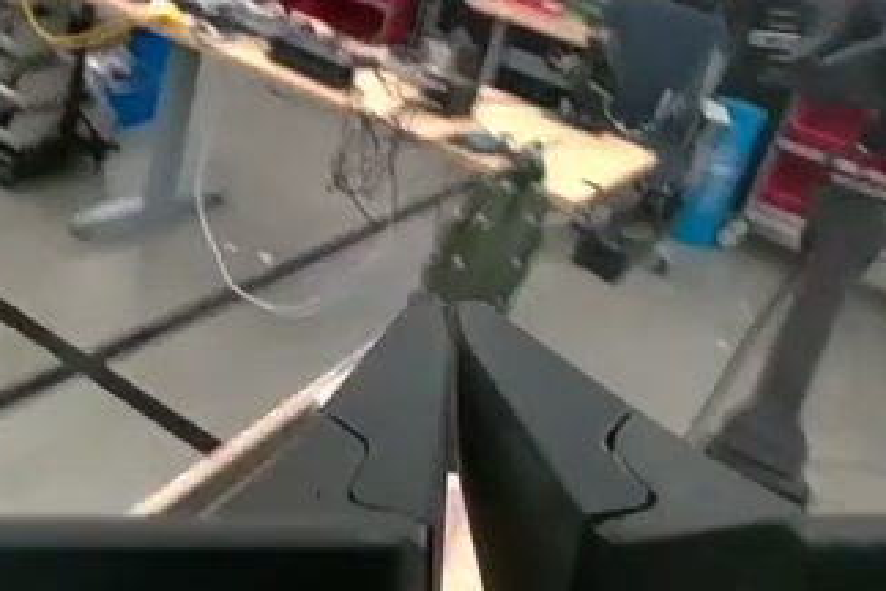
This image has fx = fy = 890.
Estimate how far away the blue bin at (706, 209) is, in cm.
491.9
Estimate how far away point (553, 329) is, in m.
3.388
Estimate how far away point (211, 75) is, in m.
3.459
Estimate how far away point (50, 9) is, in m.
3.199
